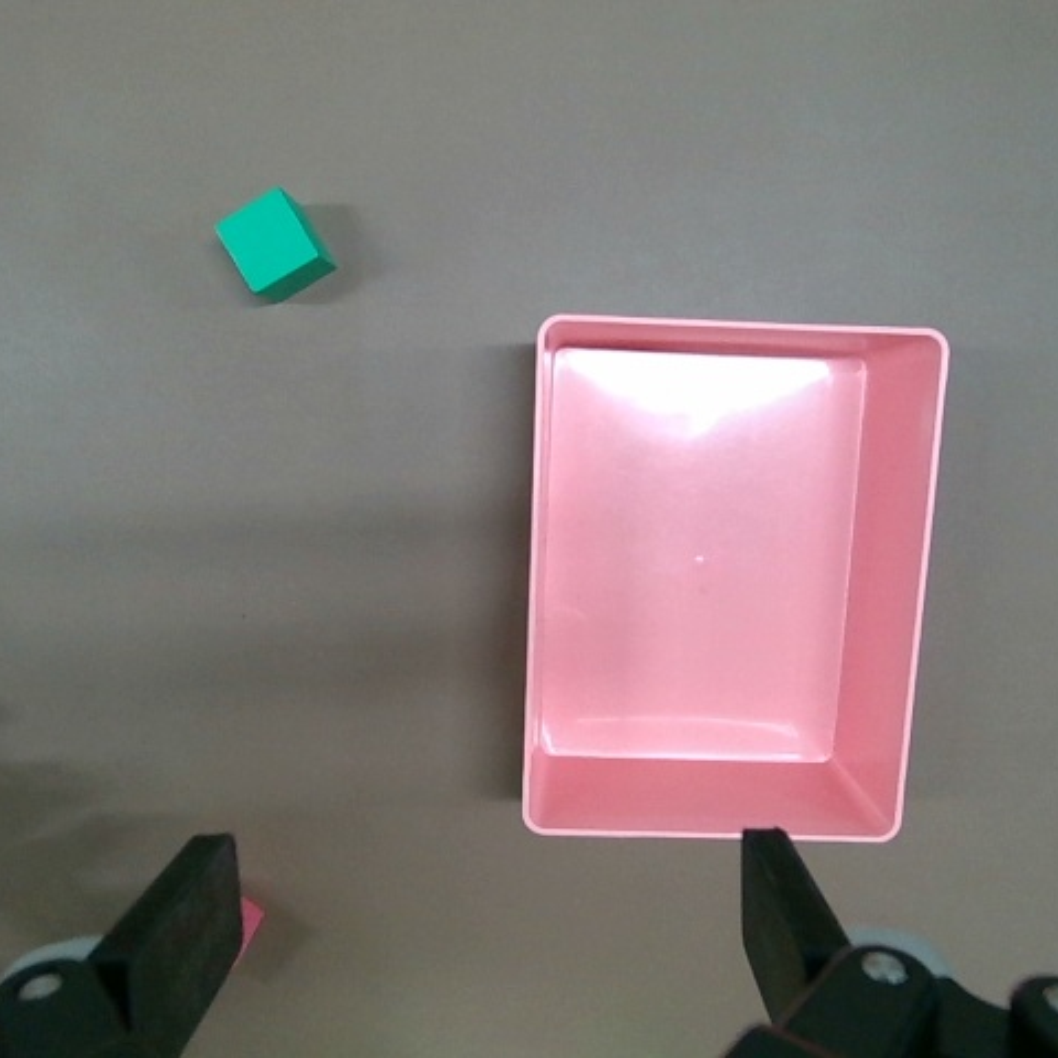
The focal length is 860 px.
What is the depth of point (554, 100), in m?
0.567
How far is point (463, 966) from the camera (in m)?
0.662
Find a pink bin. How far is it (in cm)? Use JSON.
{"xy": [735, 472], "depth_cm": 60.3}
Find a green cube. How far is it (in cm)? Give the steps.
Position in the image: (274, 247)
Edges: (239, 268), (309, 226)
Span in pixels = √((309 − 239)² + (268 − 226)²) = 82 px
True span ≈ 5.2 cm
Depth = focal length × true span ÷ span in pixels = 860 × 5.2 ÷ 82 = 54.5 cm
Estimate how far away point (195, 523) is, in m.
0.609
